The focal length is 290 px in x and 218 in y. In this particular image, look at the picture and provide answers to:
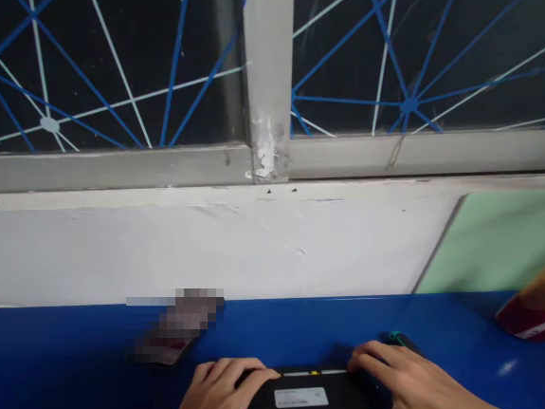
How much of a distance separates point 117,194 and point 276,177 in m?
0.229

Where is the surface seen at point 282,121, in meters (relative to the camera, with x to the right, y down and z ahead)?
(0.010, -0.134, 0.407)

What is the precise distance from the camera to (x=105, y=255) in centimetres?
38.7

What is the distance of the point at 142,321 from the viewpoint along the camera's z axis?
0.353 m

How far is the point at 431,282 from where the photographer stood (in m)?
0.497

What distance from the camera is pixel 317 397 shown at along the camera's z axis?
274mm

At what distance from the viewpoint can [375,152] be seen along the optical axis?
1.578 feet

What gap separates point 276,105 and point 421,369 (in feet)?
1.356

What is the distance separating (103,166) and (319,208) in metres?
0.311

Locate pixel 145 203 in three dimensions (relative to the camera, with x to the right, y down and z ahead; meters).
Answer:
(-0.166, -0.001, 0.374)

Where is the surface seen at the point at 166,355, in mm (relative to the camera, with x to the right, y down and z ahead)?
(-140, 259, 332)

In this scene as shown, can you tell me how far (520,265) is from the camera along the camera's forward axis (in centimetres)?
48.5

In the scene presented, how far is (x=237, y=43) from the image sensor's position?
368 mm

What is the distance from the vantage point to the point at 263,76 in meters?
0.377

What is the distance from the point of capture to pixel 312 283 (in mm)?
471
